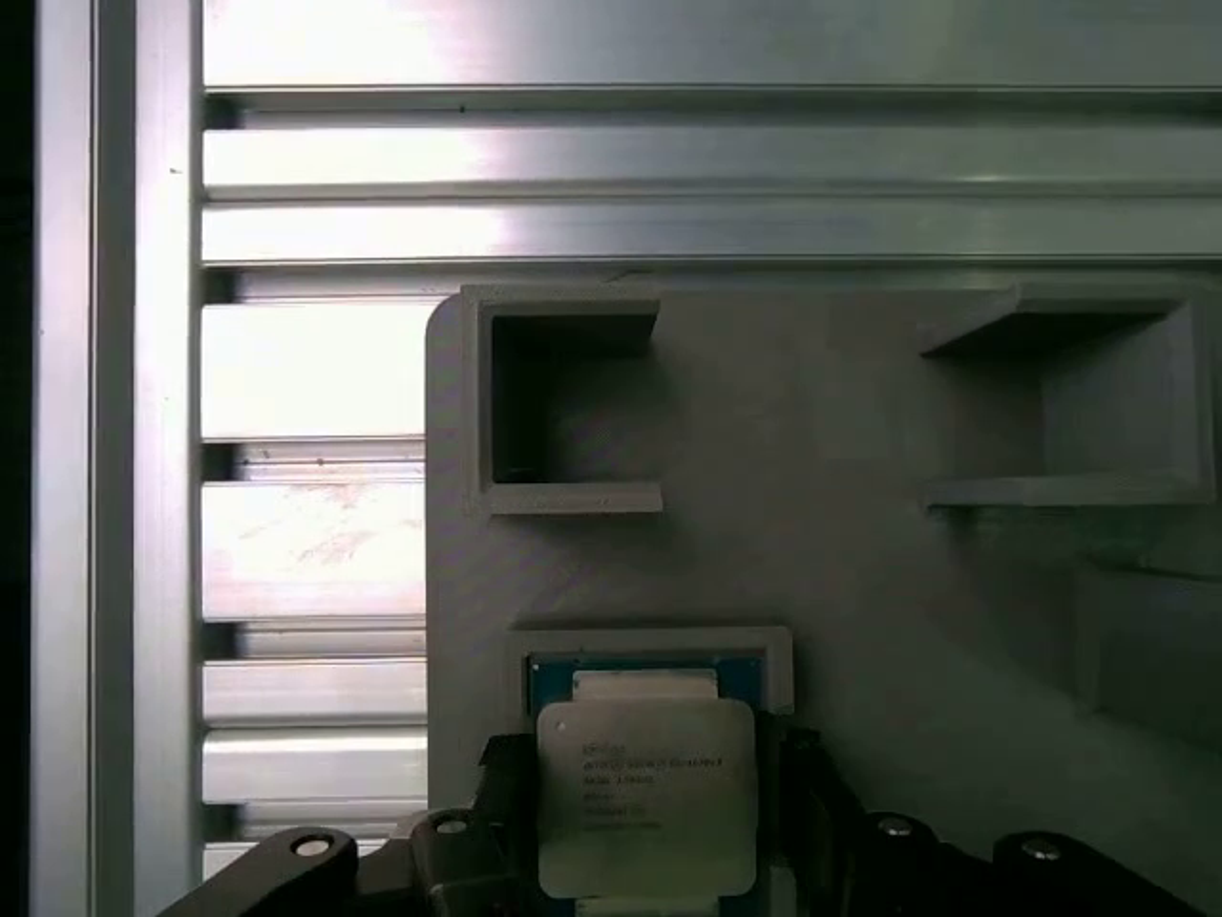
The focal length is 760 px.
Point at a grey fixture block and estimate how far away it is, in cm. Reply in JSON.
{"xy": [1096, 371], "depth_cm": 14.7}
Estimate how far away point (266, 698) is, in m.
0.168
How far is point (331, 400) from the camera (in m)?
0.170
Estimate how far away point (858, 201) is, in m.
0.174
